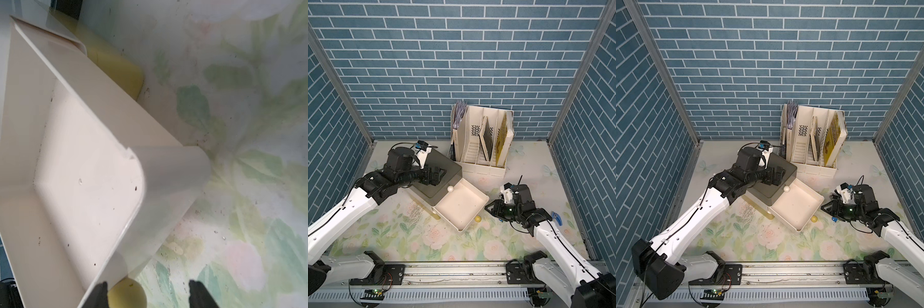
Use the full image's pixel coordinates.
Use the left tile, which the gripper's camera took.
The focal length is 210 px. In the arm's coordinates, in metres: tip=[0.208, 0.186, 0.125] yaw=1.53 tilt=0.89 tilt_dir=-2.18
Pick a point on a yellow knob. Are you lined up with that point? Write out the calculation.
Yellow knob: pixel (126, 304)
Going straight down, the gripper lands at: (246, 233)
Offset right in the picture ≈ -0.033 m
Offset up in the picture ≈ -0.028 m
Picture right, in the arm's axes = (cos(yaw), sin(yaw)) = (cos(1.53), sin(1.53)) = (0.041, 0.999)
Picture up, in the arm's axes = (-sin(yaw), cos(yaw)) = (-0.999, 0.041)
Move = offset right × picture right + offset up × picture up = -0.033 × (0.041, 0.999) + (-0.028) × (-0.999, 0.041) = (0.027, -0.034) m
New position = tip + move = (0.208, 0.186) + (0.027, -0.034) = (0.235, 0.152) m
Distance to move = √(0.027² + (-0.034)²) = 0.043 m
Lined up (within 0.02 m)? 0.043 ≥ 0.02, so no
